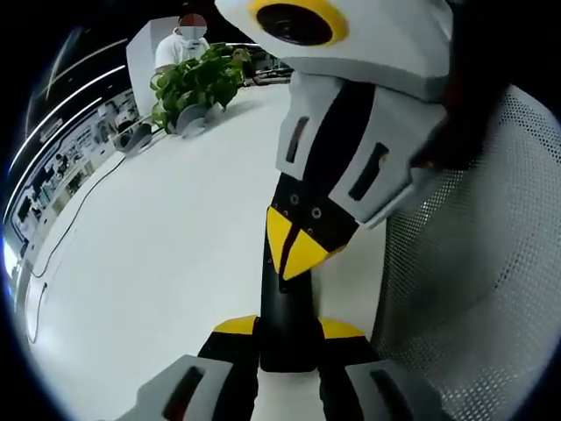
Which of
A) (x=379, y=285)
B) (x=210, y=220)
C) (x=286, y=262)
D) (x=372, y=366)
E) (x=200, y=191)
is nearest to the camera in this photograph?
(x=372, y=366)

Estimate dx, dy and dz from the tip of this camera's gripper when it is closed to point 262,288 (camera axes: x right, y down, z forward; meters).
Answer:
(-0.018, -0.002, 0.011)

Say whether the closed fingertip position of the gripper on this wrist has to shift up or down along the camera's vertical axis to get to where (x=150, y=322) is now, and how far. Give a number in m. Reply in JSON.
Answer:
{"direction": "down", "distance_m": 0.040}

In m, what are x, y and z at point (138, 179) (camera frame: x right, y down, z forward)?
(-0.331, -0.101, 0.297)

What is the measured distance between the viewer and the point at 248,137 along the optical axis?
0.35 meters

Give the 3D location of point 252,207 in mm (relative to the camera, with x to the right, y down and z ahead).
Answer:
(-42, -20, 205)

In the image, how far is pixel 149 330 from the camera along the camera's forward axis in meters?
0.11

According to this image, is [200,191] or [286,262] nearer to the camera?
[286,262]

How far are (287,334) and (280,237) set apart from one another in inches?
2.34

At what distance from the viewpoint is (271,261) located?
14.0cm

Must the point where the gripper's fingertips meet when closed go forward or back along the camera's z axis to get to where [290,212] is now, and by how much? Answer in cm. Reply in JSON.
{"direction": "back", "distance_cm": 2.6}

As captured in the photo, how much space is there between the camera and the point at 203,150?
332mm

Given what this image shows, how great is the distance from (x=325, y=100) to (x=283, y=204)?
5.8cm

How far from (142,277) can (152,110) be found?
25.63 inches

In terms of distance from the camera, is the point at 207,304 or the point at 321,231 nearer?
the point at 321,231

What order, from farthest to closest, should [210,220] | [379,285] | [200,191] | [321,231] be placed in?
1. [200,191]
2. [210,220]
3. [379,285]
4. [321,231]

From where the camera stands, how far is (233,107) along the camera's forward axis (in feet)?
1.99

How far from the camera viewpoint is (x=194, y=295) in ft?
0.46

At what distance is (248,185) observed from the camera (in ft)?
0.77

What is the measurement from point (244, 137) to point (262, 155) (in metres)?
0.11

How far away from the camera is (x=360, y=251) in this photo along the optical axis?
6.30 inches

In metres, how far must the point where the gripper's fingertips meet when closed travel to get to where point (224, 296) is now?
0.05

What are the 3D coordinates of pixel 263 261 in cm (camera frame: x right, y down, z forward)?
(-2.1, 3.0, 14.7)

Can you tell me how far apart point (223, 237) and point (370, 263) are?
5.65 inches

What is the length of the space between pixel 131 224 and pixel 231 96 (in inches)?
20.20

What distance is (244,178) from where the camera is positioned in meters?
0.24

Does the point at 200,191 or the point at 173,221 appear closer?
the point at 173,221
